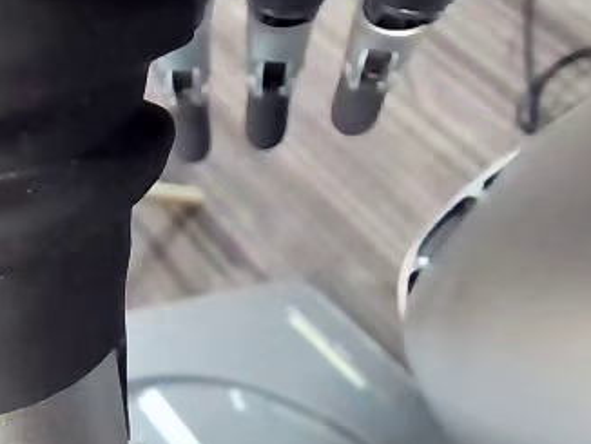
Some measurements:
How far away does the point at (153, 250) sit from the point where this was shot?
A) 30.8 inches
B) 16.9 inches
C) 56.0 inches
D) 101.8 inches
A
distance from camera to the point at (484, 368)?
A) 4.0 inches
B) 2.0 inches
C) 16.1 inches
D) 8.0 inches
D
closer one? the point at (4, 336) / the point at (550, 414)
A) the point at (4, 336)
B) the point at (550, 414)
A
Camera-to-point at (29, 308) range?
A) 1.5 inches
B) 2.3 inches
B
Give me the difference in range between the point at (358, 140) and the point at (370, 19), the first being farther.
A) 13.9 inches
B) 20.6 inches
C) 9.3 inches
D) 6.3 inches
B
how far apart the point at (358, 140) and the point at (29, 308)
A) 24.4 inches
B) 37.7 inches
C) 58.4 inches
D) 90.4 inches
A
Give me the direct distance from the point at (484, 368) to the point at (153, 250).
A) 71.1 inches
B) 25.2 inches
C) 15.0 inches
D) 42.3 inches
B
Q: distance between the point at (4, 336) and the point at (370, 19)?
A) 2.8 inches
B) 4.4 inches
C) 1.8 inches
B
